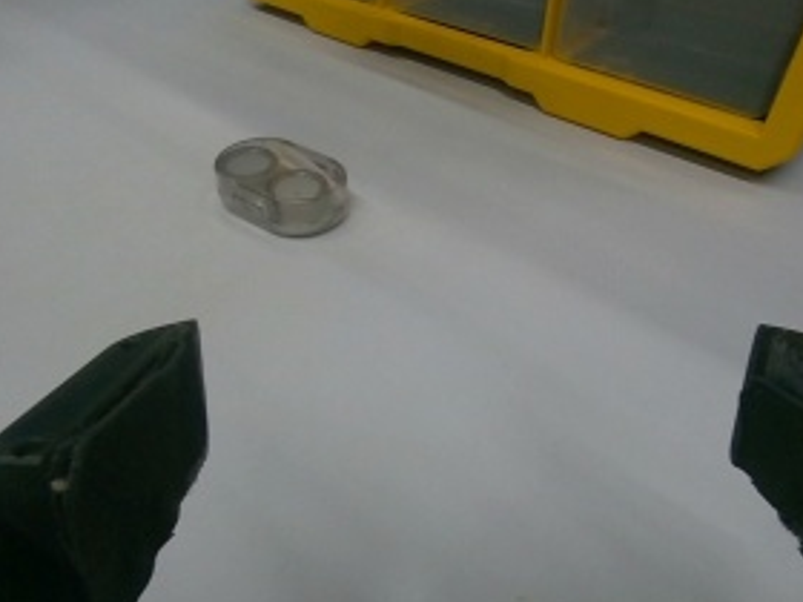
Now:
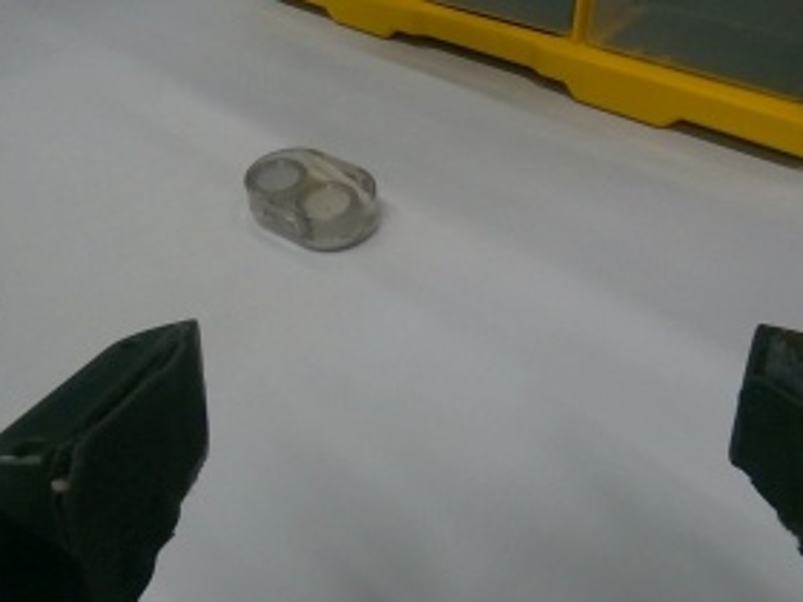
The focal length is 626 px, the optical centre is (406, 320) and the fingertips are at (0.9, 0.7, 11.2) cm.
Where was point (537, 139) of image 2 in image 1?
[506, 144]
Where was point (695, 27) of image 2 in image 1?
[656, 45]
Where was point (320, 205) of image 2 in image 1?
[291, 191]
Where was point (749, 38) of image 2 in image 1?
[706, 57]
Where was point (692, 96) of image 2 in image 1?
[653, 108]
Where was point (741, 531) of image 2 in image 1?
[732, 533]
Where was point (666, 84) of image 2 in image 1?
[629, 97]
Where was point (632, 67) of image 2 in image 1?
[597, 80]
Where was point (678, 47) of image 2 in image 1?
[640, 65]
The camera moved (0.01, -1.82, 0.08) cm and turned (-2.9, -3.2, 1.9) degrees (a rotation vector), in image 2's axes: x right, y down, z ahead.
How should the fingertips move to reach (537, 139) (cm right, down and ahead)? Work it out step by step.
Same point in image 1: (506, 144)
Lens distortion: small
With the camera's turn undone = (506, 144) rotated by (2.9, 3.2, -1.9) degrees = (538, 103)
Parallax in y = 103 - 139 = -36 px
Pixels from centre = 103 - 320 = -217 px
Depth = (focal length * move down - pixels from centre * move ahead) / parallax = (626 * (-1.82) - (-217) * 0.08) / (-36) = (-1139.32 - (-17.36)) / (-36) = -1121.96 / (-36) = 31.2 cm
Right of the camera = (x - centre x) * depth / focal length = (537 - 406) * 31.2 / 626 = 6.5 cm
Down from the camera = (y - centre y) * depth / focal length = (139 - 320) * 31.2 / 626 = -9.0 cm
Offset = (right, down, depth) - fingertips = (6.5, -9.0, 31.2) - (0.9, 0.7, 11.2) = (5.6, -9.7, 20.0) cm
Between the fingers? no
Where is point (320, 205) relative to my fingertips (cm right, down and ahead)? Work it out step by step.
Same point in image 1: (291, 191)
Lens distortion: small
With the camera's turn undone = (291, 191) rotated by (2.9, 3.2, -1.9) degrees = (321, 162)
Parallax in y = 162 - 205 = -43 px
Pixels from centre = 162 - 320 = -158 px
Depth = (focal length * move down - pixels from centre * move ahead) / parallax = (626 * (-1.82) - (-158) * 0.08) / (-43) = (-1139.32 - (-12.64)) / (-43) = -1126.68 / (-43) = 26.2 cm
Right of the camera = (x - centre x) * depth / focal length = (320 - 406) * 26.2 / 626 = -3.6 cm
Down from the camera = (y - centre y) * depth / focal length = (205 - 320) * 26.2 / 626 = -4.8 cm
Offset = (right, down, depth) - fingertips = (-3.6, -4.8, 26.2) - (0.9, 0.7, 11.2) = (-4.5, -5.5, 15.0) cm
Between the fingers? no
